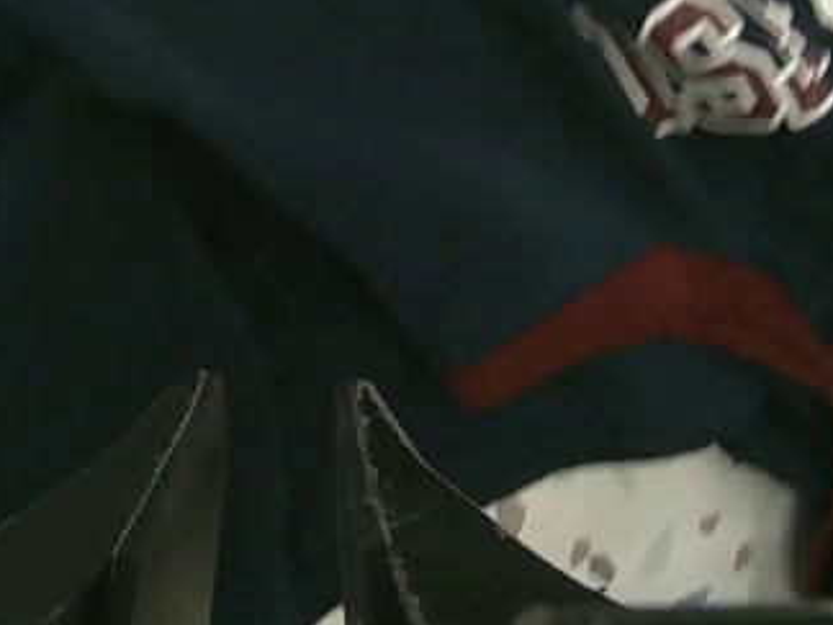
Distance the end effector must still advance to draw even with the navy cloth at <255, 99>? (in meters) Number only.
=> 0.094
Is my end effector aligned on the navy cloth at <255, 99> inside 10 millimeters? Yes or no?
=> No.
